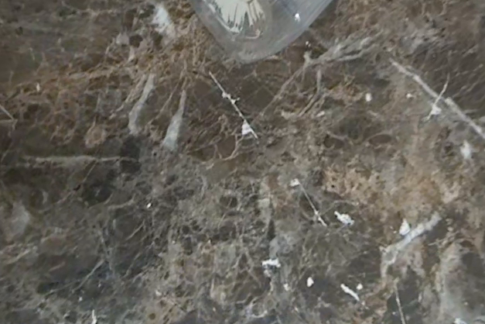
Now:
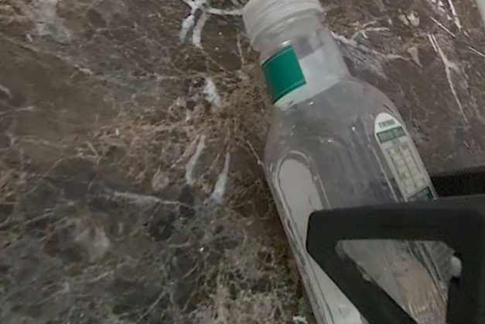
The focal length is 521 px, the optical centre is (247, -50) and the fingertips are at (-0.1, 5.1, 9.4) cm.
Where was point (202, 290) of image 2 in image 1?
[149, 250]
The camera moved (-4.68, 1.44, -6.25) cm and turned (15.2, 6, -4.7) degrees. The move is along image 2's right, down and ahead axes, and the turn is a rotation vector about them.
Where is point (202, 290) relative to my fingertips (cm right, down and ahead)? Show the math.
In image 1: (149, 250)
Lens distortion: small
Without the rotation = (149, 250) rotated by (-15.2, -6, 4.7) degrees = (23, 474)
Parallax in y = 474 - 290 = 184 px
Pixels from centre = 474 - (-50) = 524 px
Depth = (focal length * move down - pixels from centre * move ahead) / parallax = (521 * 1.44 - 524 * (-6.25)) / 184 = (750.24 - (-3275)) / 184 = 4025.24 / 184 = 21.9 cm
Right of the camera ~ -1.9 cm
Down from the camera ~ 13.4 cm
Offset = (right, down, depth) - fingertips = (-1.9, 13.4, 21.9) - (-0.1, 5.1, 9.4) = (-1.8, 8.3, 12.5) cm
Between the fingers? no
